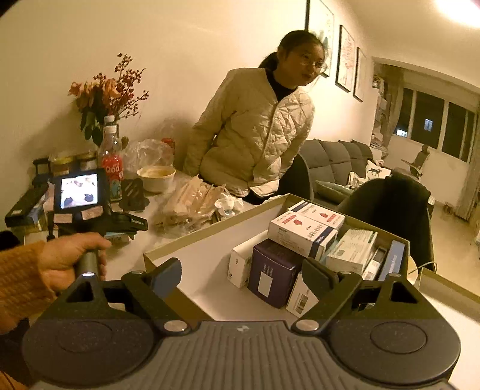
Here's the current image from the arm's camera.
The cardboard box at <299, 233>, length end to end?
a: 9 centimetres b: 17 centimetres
a
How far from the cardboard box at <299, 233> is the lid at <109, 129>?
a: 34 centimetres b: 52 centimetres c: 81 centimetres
b
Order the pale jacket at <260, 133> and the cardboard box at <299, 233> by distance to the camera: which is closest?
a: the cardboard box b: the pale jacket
a
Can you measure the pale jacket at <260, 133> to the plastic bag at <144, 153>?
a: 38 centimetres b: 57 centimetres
a
